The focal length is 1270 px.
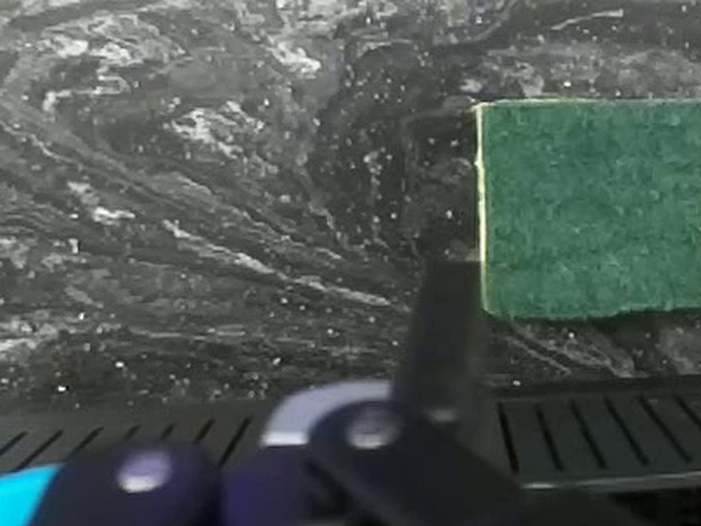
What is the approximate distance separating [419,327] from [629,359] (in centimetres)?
31.5

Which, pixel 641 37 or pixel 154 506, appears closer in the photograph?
pixel 154 506

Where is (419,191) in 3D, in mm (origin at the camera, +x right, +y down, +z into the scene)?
(24, -25, 438)

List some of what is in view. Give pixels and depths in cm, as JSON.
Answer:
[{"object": "green sponge", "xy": [599, 208], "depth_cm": 42.2}]

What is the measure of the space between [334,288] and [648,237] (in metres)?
0.11

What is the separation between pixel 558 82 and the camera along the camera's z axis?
430mm

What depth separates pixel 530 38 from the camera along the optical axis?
0.43 metres

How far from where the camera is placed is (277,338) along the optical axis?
0.45 m

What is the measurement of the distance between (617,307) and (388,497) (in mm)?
332

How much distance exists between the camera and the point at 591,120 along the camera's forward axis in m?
0.42

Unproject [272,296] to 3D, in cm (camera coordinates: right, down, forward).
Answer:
(-2.5, 1.1, 44.5)

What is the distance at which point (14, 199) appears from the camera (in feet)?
1.46

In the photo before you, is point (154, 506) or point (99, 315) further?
point (99, 315)

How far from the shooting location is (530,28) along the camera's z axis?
429 mm

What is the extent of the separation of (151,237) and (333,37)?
0.294 feet

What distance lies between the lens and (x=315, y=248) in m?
0.44

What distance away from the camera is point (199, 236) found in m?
0.44
